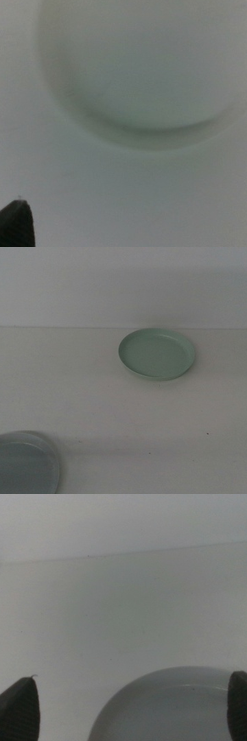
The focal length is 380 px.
Relative to the camera, the surface at 11,145 sits at a depth of 11 in.
The white bowl @ 161,56 appears at a camera distance of 12 in.
Taking depth into account, the surface at 27,83 and the white bowl @ 161,56 are 4 in apart.
The range from the camera to the surface at 131,176 is 11 in.
From where the picture was taken, the surface at 27,83 is about 12 in away.
distance from the surface at 11,145 to the surface at 165,78 is roughly 5 in
The surface at 98,200 sits 11 in from the camera.
The estimated distance from the surface at 61,193 to the surface at 98,200 is 1 in.
